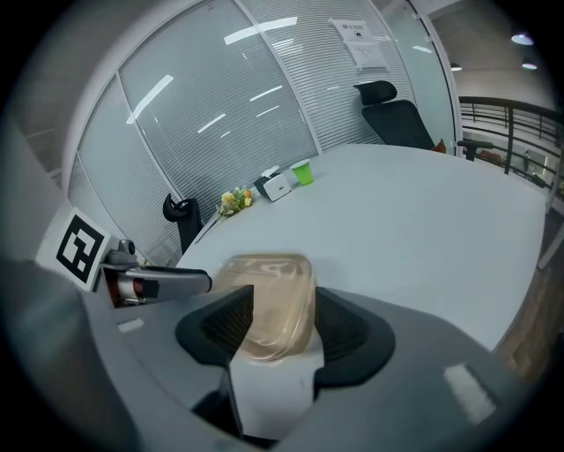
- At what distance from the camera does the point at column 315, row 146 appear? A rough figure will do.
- The depth is 80cm.
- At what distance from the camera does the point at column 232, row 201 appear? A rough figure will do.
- The depth is 53cm.
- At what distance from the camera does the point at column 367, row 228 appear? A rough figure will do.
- The depth is 19cm.
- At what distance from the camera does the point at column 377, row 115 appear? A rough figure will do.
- The depth is 54cm.
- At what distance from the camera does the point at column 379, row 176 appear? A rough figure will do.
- The depth is 29cm.
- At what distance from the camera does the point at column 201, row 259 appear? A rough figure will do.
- The depth is 36cm.
